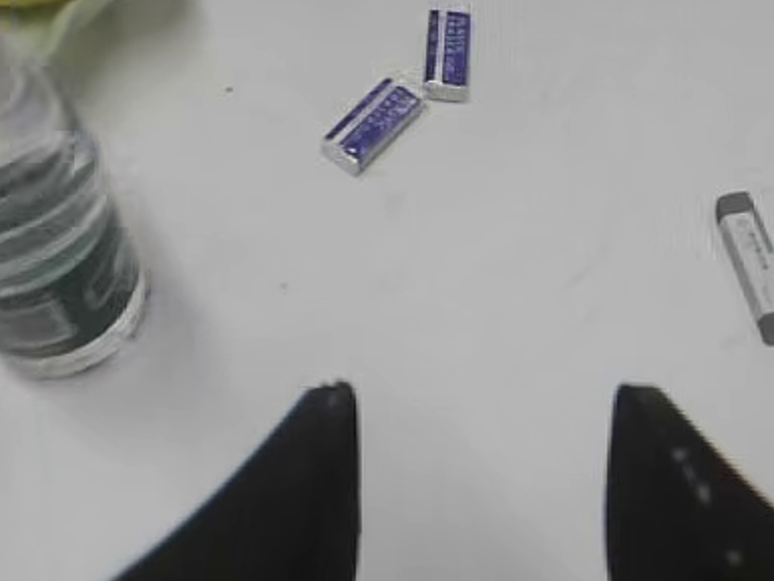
Can you tell whether the eraser at pixel x=374, y=123 is broader than 10 mm?
Yes.
How long is the eraser at pixel x=374, y=123 please?
About 48 mm.
Give me the depth of the eraser at pixel x=374, y=123.
About 422 mm.
